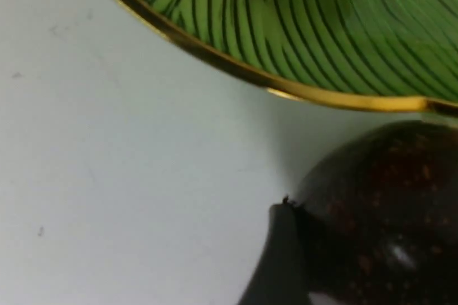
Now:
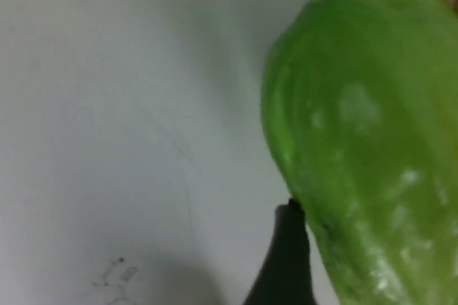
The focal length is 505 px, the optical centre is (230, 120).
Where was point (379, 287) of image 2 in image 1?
out of view
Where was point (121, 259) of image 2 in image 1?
out of view
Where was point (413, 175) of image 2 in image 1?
out of view
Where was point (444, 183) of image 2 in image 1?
out of view
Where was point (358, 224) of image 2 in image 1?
out of view
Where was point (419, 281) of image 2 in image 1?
out of view
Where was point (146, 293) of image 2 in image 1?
out of view
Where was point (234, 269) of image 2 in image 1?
out of view
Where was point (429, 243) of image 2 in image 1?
out of view
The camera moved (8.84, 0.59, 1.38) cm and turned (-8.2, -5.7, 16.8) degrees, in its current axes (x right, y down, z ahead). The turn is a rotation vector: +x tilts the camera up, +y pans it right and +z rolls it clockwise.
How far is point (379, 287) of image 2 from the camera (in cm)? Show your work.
Match in image 1: out of view, so can't triangulate
Depth by eye ≈ 10.1 cm
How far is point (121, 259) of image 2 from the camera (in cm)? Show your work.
Match in image 1: out of view, so can't triangulate
Depth by eye ≈ 14.9 cm
